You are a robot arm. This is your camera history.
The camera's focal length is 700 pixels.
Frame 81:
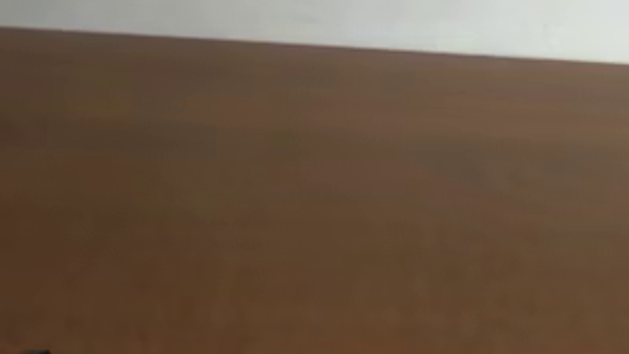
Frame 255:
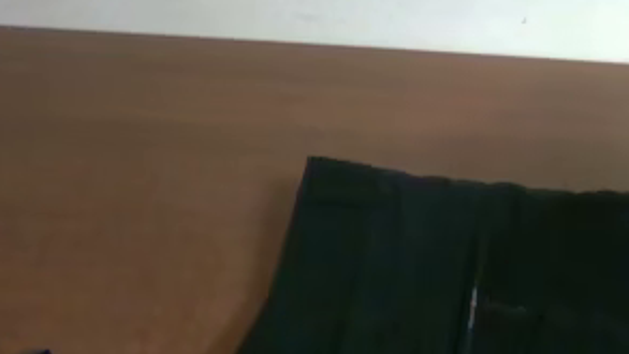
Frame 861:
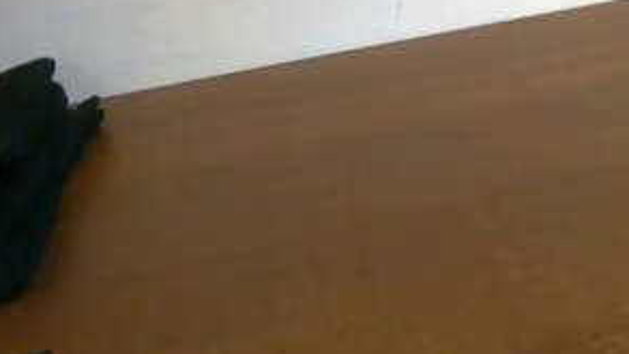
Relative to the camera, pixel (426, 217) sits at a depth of 41.1 cm.
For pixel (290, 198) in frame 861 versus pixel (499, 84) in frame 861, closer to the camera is pixel (290, 198) in frame 861.
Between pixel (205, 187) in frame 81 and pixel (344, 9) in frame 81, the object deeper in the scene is pixel (344, 9) in frame 81.
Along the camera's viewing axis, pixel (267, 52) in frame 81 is 60.8 cm out.
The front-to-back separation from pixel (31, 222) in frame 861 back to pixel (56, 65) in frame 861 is 16.7 cm.
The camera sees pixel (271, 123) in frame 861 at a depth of 54.2 cm.
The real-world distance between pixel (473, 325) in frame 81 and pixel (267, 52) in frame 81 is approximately 34.3 cm.
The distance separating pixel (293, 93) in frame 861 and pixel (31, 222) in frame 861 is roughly 22.1 cm.
